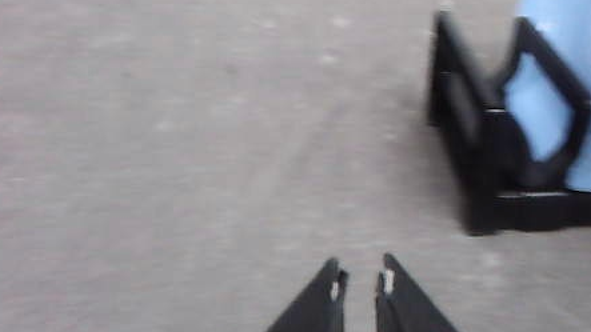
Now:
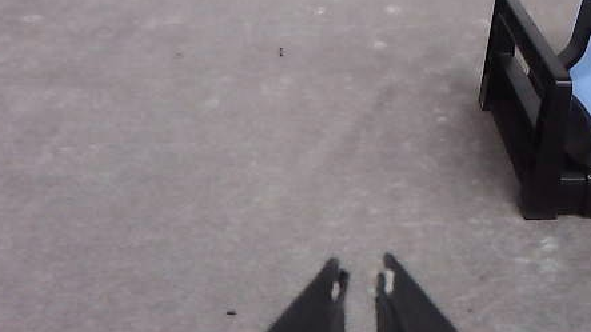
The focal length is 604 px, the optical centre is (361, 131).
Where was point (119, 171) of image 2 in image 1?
[72, 201]
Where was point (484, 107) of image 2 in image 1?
[430, 122]
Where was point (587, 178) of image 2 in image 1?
[523, 195]
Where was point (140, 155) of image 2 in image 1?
[93, 183]
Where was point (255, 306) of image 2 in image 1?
out of view
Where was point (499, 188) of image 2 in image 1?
[445, 205]
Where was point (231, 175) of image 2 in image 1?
[185, 201]
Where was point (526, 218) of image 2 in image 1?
[469, 234]
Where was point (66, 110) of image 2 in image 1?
[14, 137]
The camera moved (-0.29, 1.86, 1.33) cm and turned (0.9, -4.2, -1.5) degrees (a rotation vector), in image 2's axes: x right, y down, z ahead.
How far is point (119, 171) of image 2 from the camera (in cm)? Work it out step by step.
Match in image 1: (72, 201)
Lens distortion: small
Corrected for the turn = (72, 201) rotated by (-0.9, 4.2, 1.5) degrees = (122, 201)
Disparity in y = 201 - 171 = 30 px
Pixels from centre = 201 - 131 = 70 px
Depth = (focal length * move down - pixels from centre * move ahead) / disparity = (604 * 1.86 - 70 * 1.33) / 30 = (1123.44 - 93.1) / 30 = 1030.34 / 30 = 34.3 cm
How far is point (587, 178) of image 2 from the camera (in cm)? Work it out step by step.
Match in image 1: (523, 195)
Lens distortion: small
Corrected for the turn = (523, 195) rotated by (-0.9, 4.2, 1.5) degrees = (570, 211)
Disparity in y = 211 - 178 = 33 px
Pixels from centre = 211 - 131 = 80 px
Depth = (focal length * move down - pixels from centre * move ahead) / disparity = (604 * 1.86 - 80 * 1.33) / 33 = (1123.44 - 106.4) / 33 = 1017.04 / 33 = 30.8 cm
